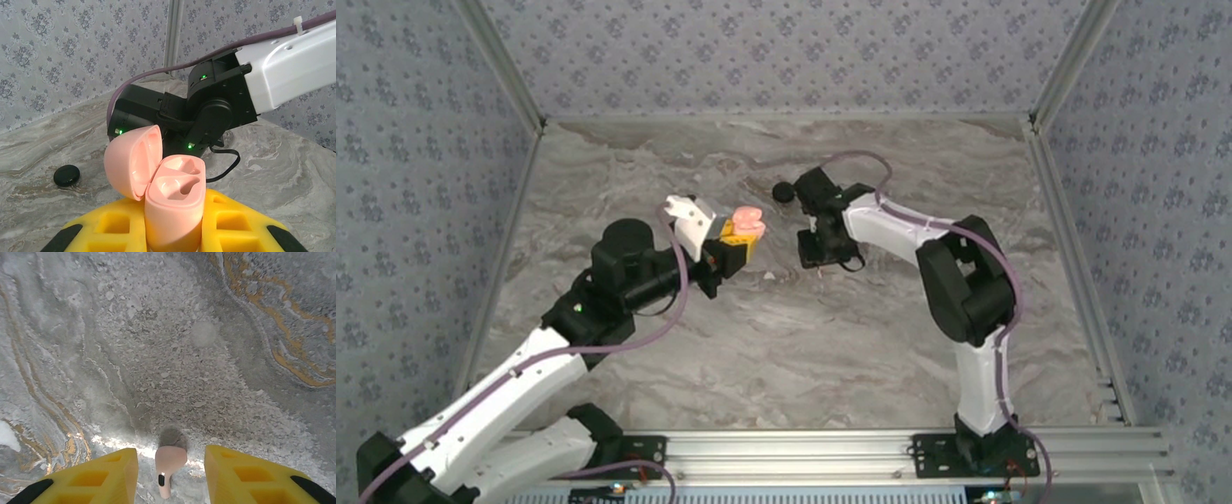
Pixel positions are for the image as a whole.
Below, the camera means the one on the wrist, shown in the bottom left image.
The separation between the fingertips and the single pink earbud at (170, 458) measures 1 cm.
